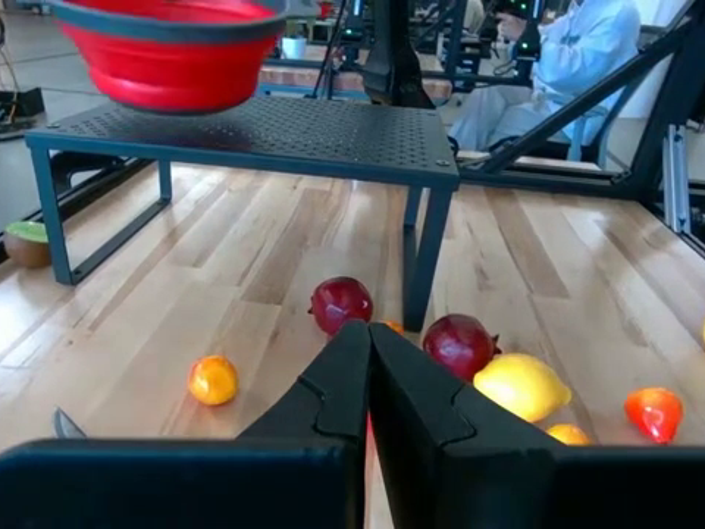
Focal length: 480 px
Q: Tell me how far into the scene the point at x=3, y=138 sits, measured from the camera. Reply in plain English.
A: The depth of the point at x=3, y=138 is 3358mm.
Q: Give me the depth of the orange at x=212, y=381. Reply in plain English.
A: The distance from the camera to the orange at x=212, y=381 is 300mm.
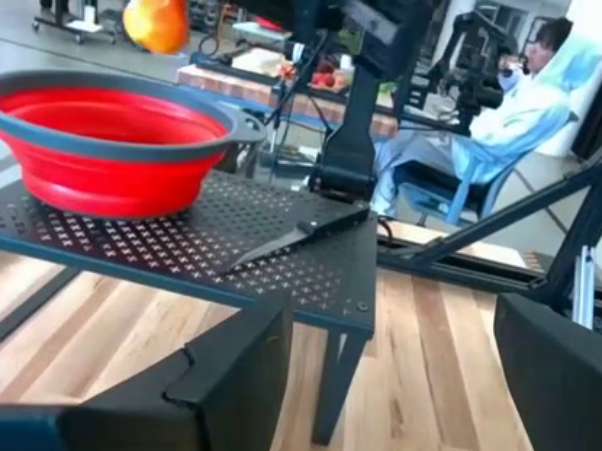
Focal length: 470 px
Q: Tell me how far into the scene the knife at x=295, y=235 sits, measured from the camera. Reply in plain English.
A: The depth of the knife at x=295, y=235 is 425mm.
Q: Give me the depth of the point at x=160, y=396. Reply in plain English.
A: The distance from the camera to the point at x=160, y=396 is 63mm.
